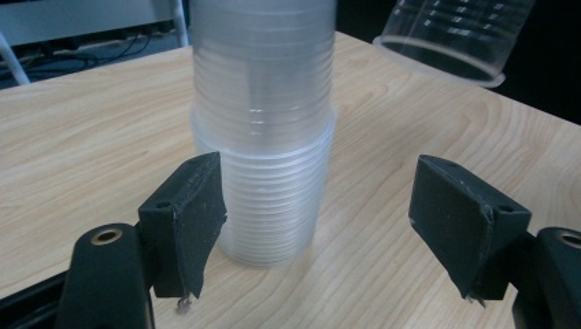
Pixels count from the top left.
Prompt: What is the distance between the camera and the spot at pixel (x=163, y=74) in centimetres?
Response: 36.4cm

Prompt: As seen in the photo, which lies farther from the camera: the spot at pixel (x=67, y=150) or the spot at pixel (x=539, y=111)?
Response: the spot at pixel (x=539, y=111)

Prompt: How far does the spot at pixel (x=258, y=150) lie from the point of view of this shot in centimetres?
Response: 12.6cm

